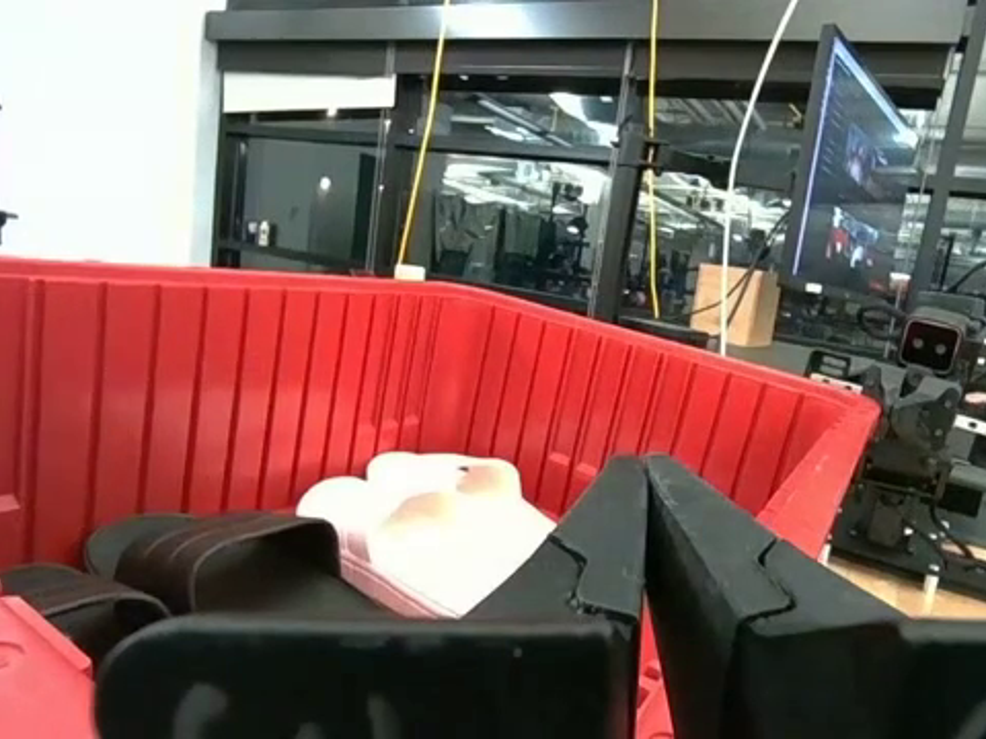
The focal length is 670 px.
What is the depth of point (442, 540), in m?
0.504
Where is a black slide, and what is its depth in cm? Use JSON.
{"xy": [239, 563], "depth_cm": 37.4}
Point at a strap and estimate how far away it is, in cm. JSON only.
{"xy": [163, 563], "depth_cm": 37.0}
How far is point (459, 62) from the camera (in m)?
3.985
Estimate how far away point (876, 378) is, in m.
0.575
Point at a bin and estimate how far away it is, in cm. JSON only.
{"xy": [134, 389], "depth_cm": 43.0}
